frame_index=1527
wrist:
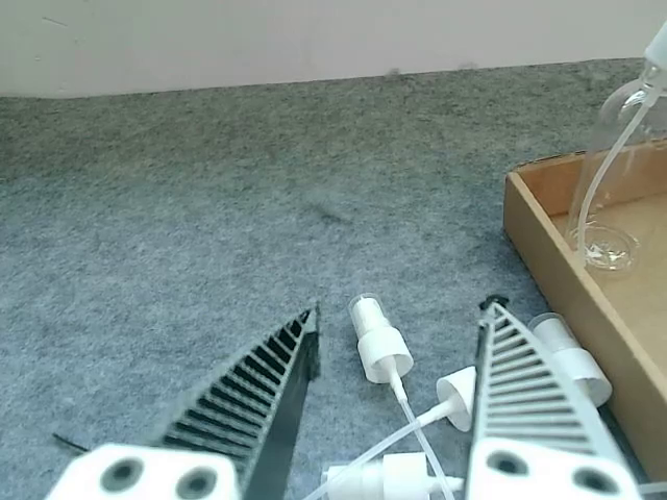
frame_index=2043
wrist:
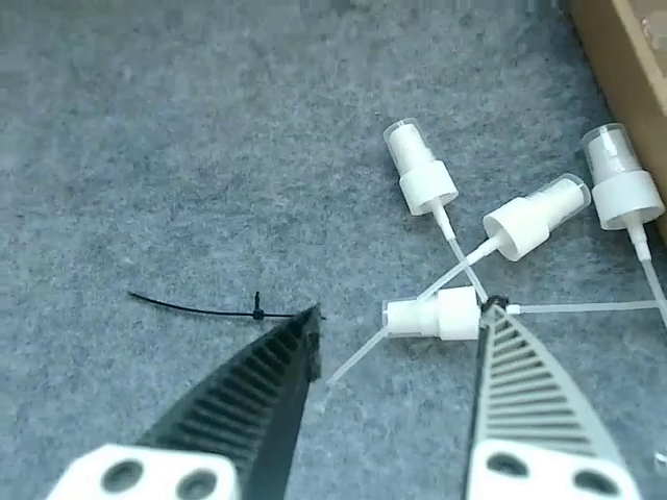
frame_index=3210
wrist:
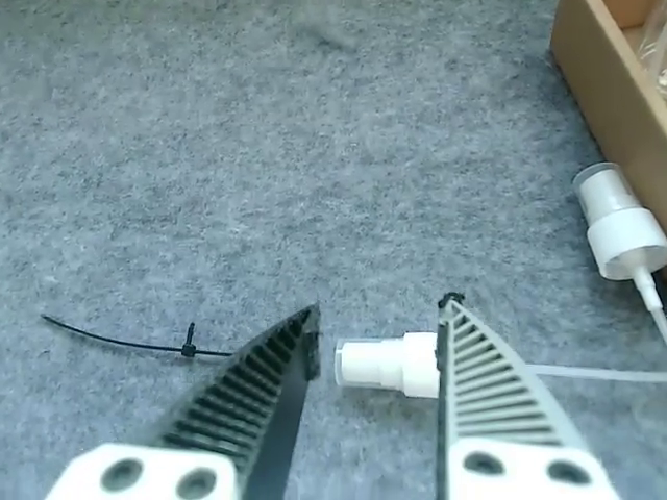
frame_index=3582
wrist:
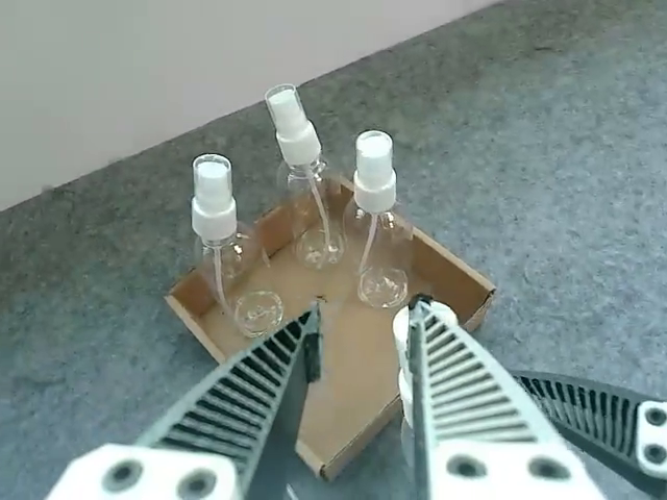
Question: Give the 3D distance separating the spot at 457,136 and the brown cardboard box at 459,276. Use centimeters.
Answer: Close to 17.1 cm.

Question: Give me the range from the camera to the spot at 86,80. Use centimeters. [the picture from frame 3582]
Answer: Maybe 39.2 cm.

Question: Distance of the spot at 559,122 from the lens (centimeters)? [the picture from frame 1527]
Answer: Somewhere near 34.7 cm.

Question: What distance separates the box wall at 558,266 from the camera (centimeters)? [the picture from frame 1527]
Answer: 21.7 cm from the camera.

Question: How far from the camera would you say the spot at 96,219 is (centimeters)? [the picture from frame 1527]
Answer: Close to 34.3 cm.

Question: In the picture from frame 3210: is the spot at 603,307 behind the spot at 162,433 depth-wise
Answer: yes

